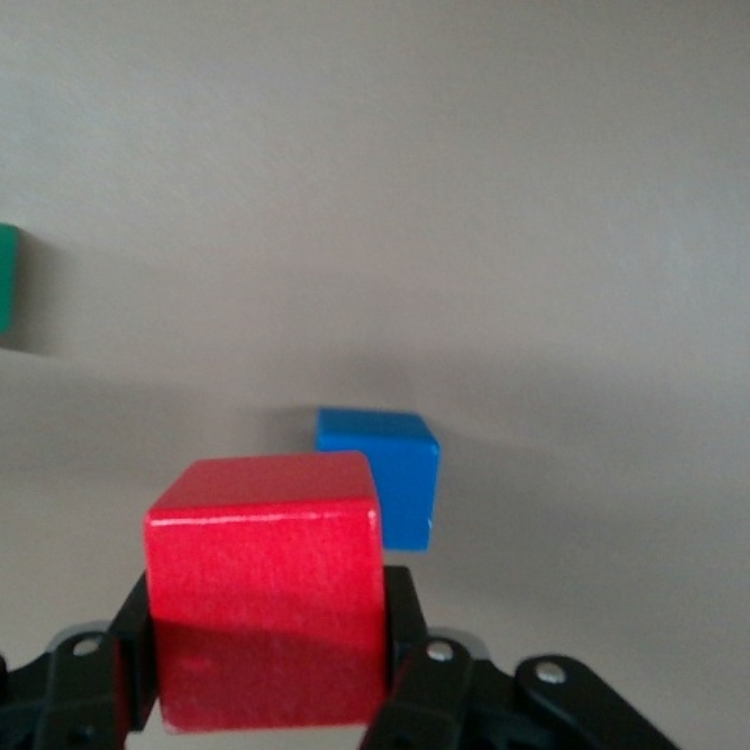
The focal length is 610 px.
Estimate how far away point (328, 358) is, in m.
0.29
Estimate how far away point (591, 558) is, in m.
0.31
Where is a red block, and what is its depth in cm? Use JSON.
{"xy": [266, 586], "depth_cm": 12.6}
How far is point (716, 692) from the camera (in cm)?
32.5
